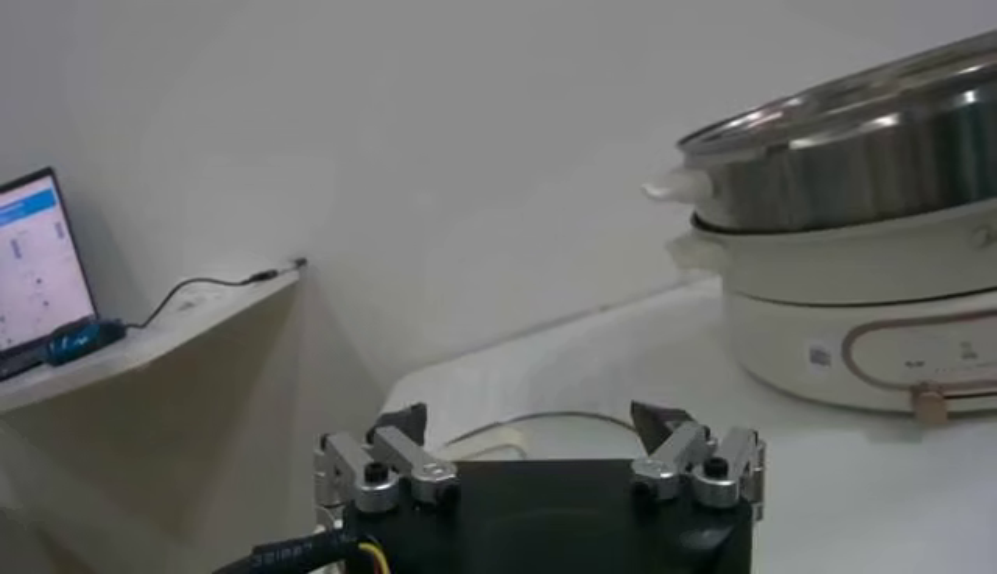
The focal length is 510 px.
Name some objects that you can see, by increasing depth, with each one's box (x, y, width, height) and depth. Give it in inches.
- stainless steel steamer pot: [646, 31, 351, 203]; 11.2 in
- white electric cooker: [645, 33, 352, 390]; 12.5 in
- laptop: [0, 168, 97, 213]; 30.2 in

